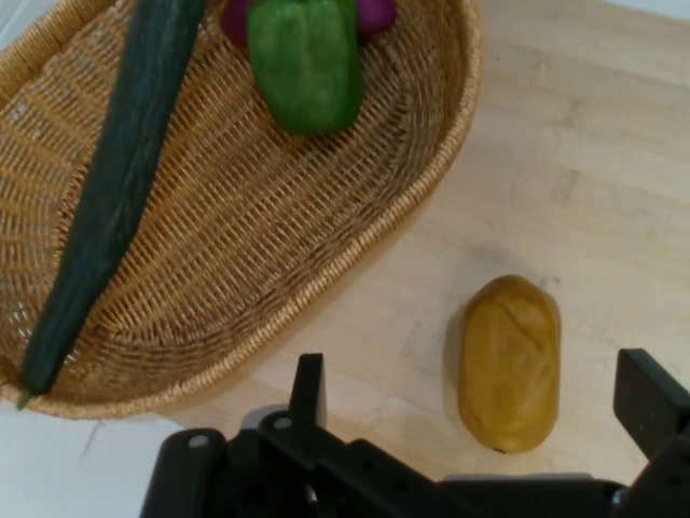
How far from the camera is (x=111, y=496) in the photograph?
397 mm

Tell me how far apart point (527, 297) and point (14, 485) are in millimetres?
334

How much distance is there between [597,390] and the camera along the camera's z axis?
0.36 meters

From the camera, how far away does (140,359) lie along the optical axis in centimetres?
40.5

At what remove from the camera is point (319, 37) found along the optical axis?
0.36 metres

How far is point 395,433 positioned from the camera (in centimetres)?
37.6

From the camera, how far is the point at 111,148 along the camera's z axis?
36.6cm

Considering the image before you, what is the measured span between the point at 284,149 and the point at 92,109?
0.14m

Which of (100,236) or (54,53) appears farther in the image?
(54,53)

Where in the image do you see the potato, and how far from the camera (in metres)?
[510, 363], 0.324 metres

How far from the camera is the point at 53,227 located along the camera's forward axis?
1.484ft

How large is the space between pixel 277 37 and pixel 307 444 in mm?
286

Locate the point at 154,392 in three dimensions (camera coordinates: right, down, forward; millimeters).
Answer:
(-102, 72, 350)

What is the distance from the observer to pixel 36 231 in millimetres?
450

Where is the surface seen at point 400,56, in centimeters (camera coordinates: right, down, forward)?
(3.6, -13.3, 43.0)

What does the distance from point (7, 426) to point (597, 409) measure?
363 mm

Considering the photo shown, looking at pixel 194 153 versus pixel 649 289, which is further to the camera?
pixel 194 153

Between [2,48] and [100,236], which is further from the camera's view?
[2,48]
